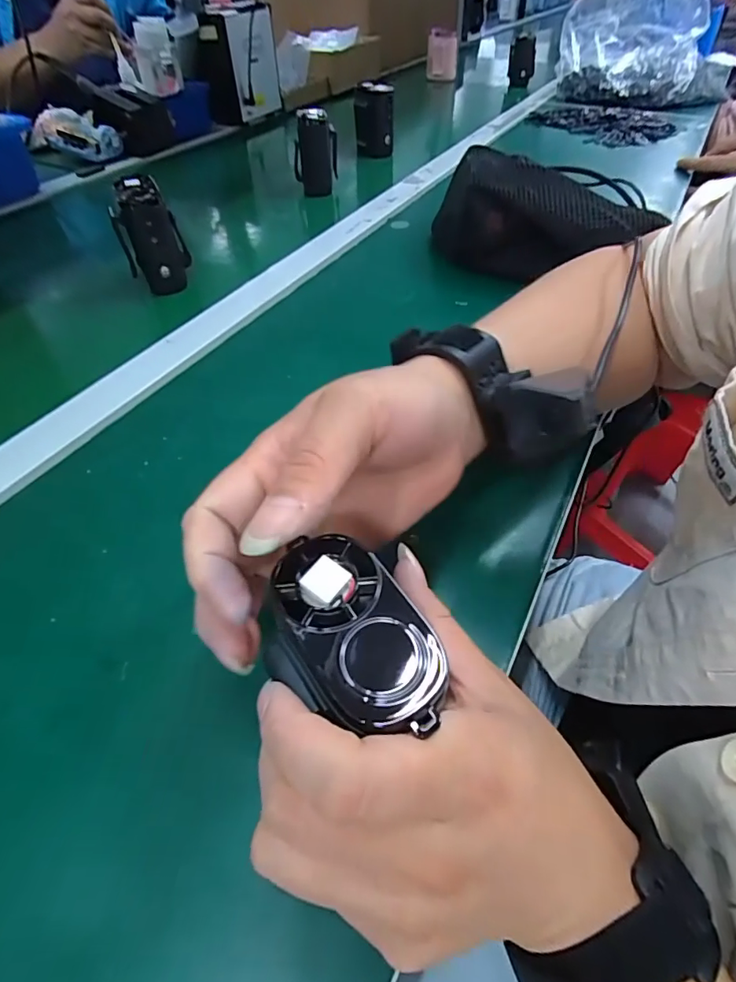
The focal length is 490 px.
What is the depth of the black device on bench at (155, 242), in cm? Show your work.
Opposite edges: (123, 177), (174, 294)
Real span ~ 11.7 cm
Span in pixels = sqrt((174 - 123)**2 + (294 - 177)**2) = 128 px
Depth = focal length * real span / span in pixels = 490 * 11.7 / 128 = 44.8 cm
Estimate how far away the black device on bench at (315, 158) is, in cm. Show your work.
Opposite edges: (315, 108), (315, 198)
Real span ~ 11.6 cm
Span in pixels = 198 - 108 = 90 px
Depth = focal length * real span / span in pixels = 490 * 11.6 / 90 = 63.2 cm
